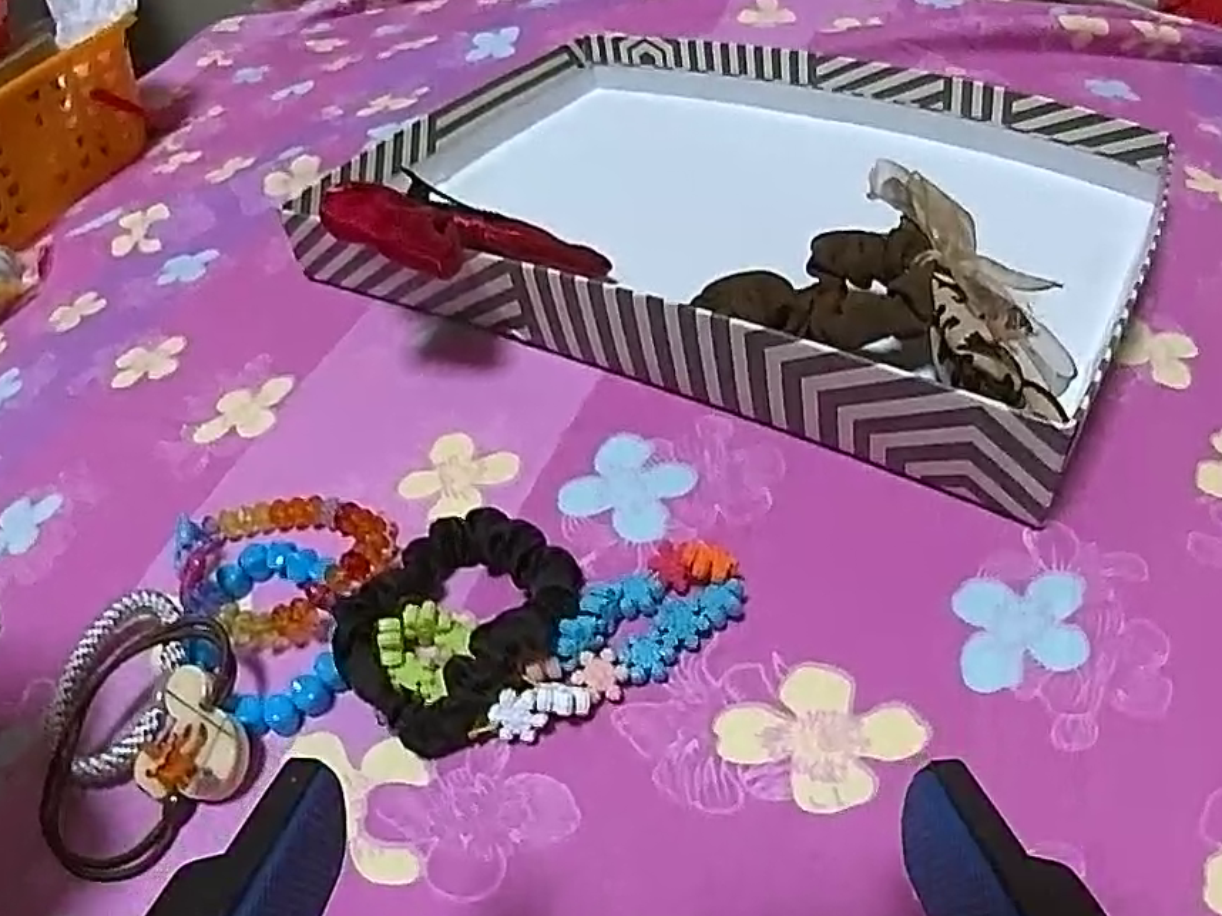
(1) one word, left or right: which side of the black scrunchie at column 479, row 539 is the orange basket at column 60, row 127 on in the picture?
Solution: Left.
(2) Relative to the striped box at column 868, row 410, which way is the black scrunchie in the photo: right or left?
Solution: Left.
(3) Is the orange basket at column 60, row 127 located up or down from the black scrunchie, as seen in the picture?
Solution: Up.
